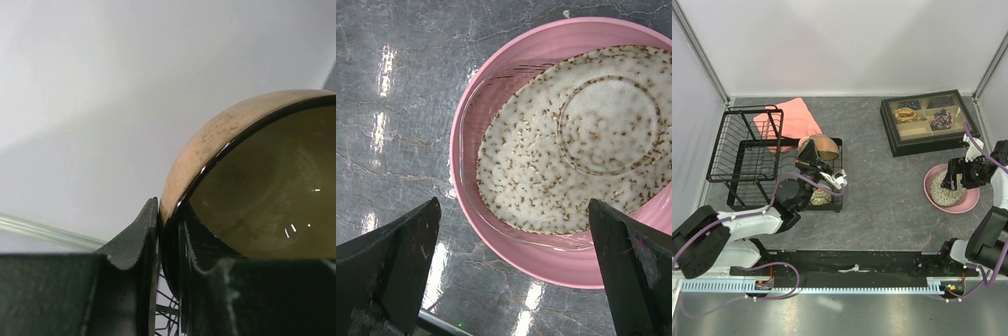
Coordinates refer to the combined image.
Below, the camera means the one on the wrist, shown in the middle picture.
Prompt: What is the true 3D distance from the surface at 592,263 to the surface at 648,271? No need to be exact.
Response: 157 mm

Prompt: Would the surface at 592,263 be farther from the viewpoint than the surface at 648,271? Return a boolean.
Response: true

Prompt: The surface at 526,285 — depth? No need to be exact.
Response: 265 mm

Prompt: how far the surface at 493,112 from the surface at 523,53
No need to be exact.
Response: 49 mm

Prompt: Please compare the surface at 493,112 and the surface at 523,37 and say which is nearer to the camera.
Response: the surface at 523,37

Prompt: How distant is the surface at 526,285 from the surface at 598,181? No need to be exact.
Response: 136 mm

